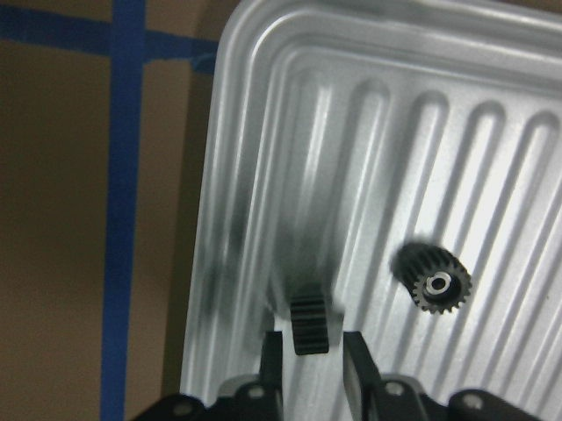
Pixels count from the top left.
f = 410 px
How broad is the small dark bearing gear at pixel (435, 280)?
[A] 6.0 centimeters
[B] 2.8 centimeters
[C] 13.0 centimeters
[D] 28.3 centimeters
B
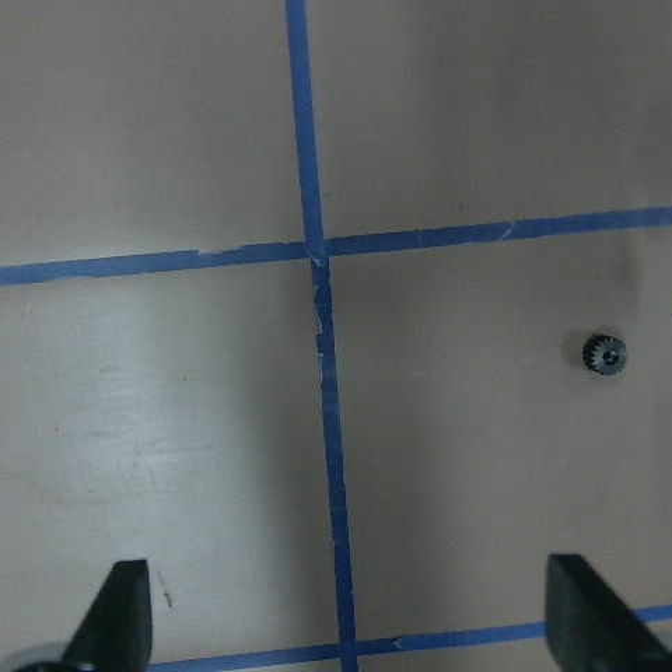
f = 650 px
How broad is the small black bearing gear at pixel (605, 353)?
[A] 2.4 centimeters
[B] 3.5 centimeters
A
